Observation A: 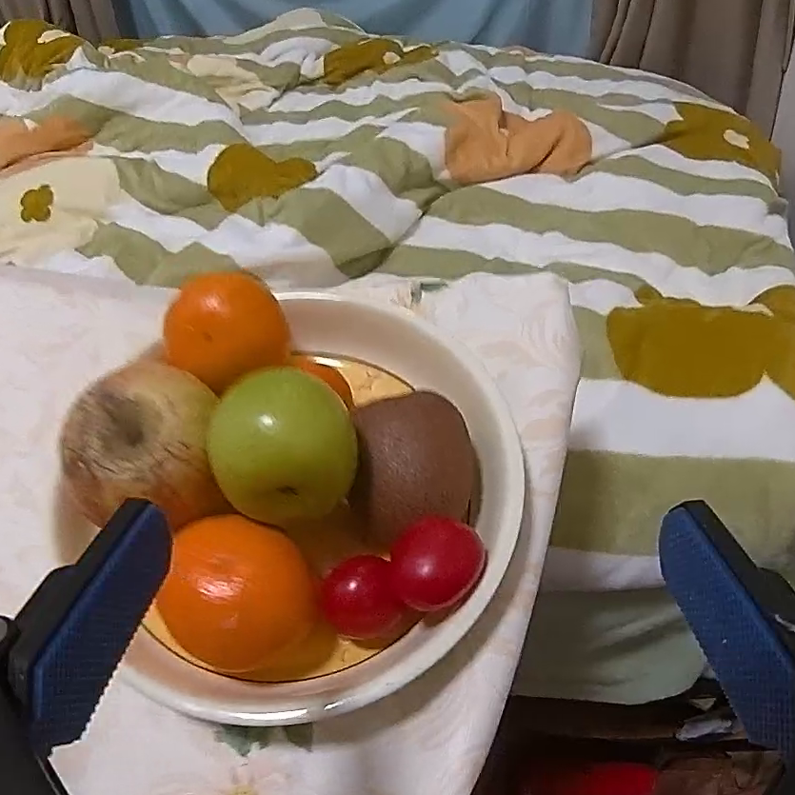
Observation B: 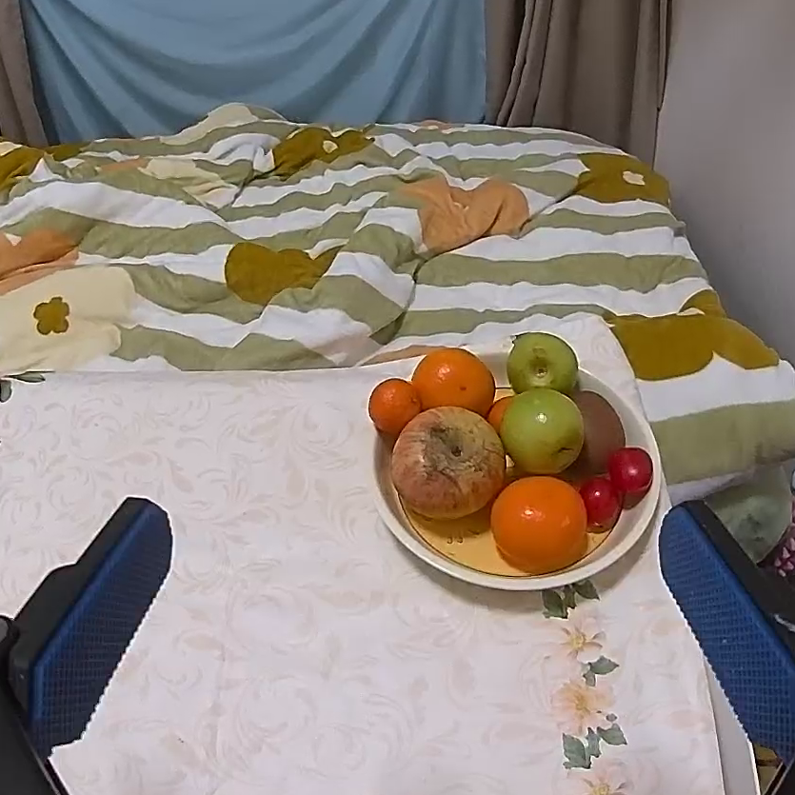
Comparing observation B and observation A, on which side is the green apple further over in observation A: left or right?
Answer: left
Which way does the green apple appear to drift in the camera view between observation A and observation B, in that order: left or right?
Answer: right
